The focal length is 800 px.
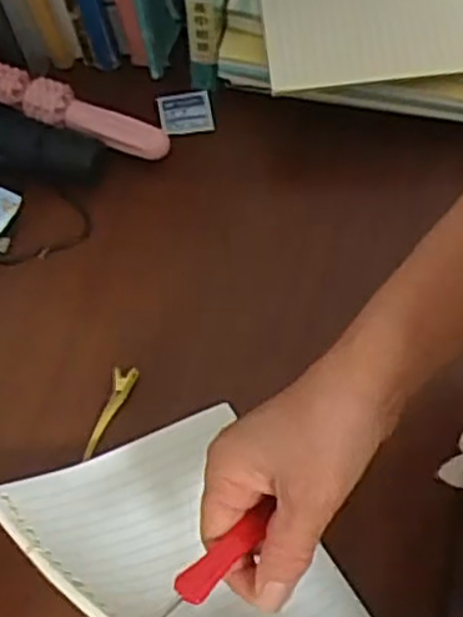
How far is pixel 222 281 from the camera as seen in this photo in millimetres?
647

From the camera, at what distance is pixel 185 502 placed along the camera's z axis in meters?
0.494

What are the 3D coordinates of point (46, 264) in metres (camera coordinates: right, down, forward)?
(-0.144, -0.034, 0.624)

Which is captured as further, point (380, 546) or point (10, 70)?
point (10, 70)

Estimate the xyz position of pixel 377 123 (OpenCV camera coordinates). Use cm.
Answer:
(12.2, -15.3, 68.7)

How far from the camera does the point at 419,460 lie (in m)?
0.599

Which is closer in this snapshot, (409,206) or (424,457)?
(424,457)

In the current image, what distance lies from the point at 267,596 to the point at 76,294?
339 millimetres

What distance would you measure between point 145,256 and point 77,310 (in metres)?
0.072

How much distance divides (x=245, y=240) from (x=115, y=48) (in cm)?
20.6

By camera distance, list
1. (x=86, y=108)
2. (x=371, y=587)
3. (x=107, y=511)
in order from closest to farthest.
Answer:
1. (x=107, y=511)
2. (x=371, y=587)
3. (x=86, y=108)

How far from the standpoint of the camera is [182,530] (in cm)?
47.8

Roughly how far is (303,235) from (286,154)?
2.90 inches

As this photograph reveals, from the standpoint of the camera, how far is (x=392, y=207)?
2.207 feet

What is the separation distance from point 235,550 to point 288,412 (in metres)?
0.071

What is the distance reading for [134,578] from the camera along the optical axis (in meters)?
0.431

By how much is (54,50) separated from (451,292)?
0.497 metres

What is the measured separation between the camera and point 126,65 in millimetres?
713

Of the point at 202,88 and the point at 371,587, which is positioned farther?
the point at 202,88

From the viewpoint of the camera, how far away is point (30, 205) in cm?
63.5

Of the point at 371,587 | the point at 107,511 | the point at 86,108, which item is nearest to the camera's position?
the point at 107,511

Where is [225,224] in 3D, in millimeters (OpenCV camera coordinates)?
(-5, -68, 665)

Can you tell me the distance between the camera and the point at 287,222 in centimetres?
67.4
